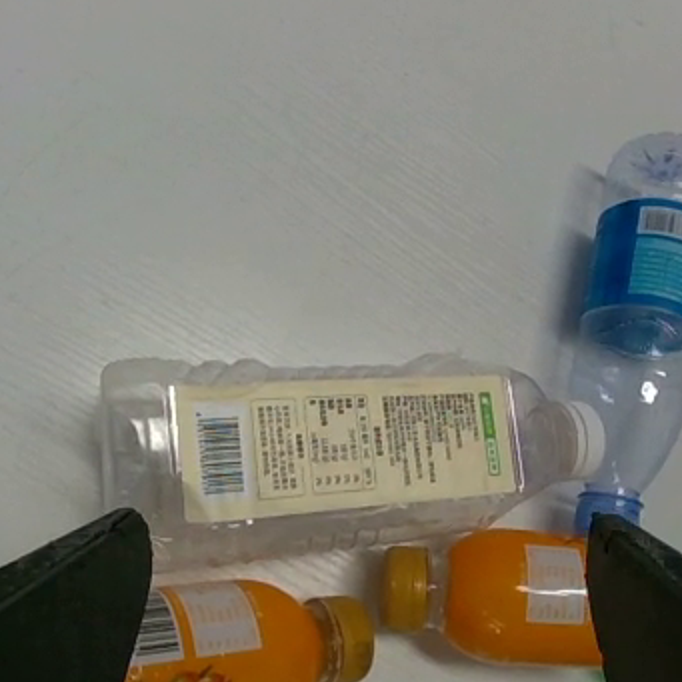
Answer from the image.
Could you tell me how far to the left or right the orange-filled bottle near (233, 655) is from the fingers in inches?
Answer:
2.1 in left
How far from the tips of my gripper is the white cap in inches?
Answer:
9.8 in
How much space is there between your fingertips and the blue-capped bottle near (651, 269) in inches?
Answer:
12.2 in
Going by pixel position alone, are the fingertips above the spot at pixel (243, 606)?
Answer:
yes
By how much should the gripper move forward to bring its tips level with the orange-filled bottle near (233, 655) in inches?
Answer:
1.6 in
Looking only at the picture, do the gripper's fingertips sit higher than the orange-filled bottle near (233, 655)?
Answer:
yes
